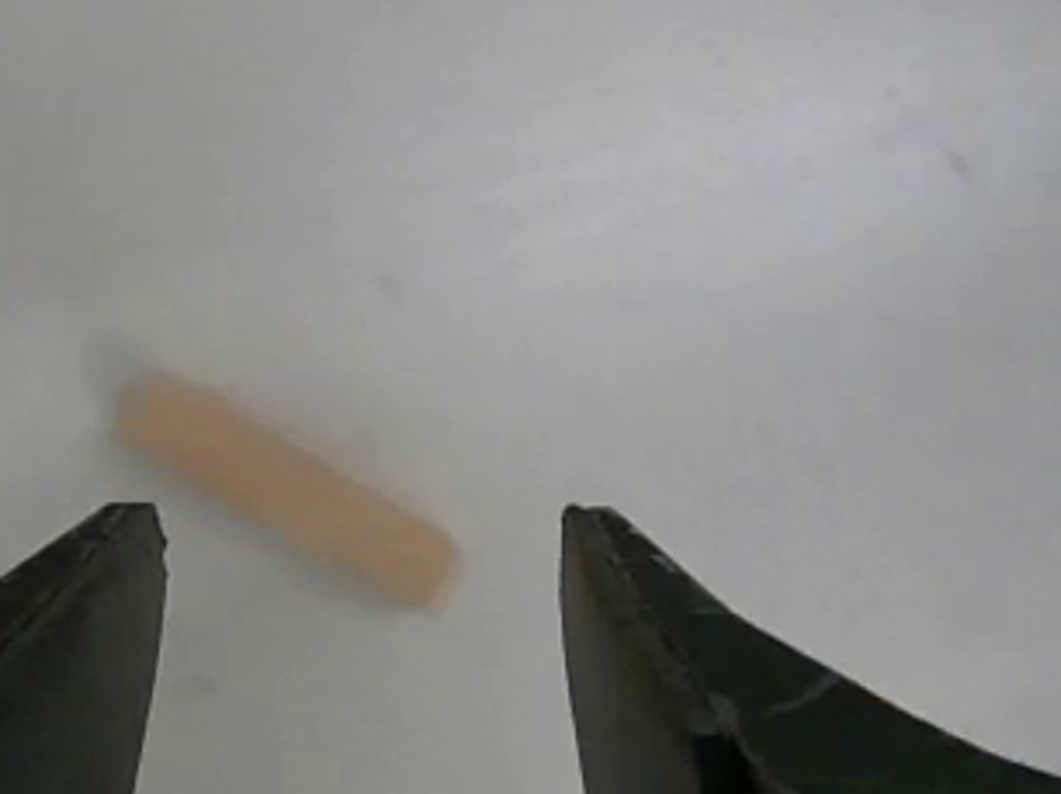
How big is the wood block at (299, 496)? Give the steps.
Actual span ≈ 8.1 cm
Opposite edges: (129, 393), (447, 586)
Span in pixels = sqrt((447 - 129)^2 + (586 - 393)^2) = 372 px
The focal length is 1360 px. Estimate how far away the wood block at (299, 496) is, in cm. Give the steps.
Distance from the camera = focal length * actual span / span in pixels = 1360 * 8.1 / 372 = 29.6 cm
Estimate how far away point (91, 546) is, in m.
0.128
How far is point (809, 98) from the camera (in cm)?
29.6
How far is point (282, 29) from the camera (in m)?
0.293
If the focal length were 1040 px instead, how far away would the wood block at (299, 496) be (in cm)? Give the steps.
Distance from the camera = focal length * actual span / span in pixels = 1040 * 8.1 / 372 = 22.6 cm
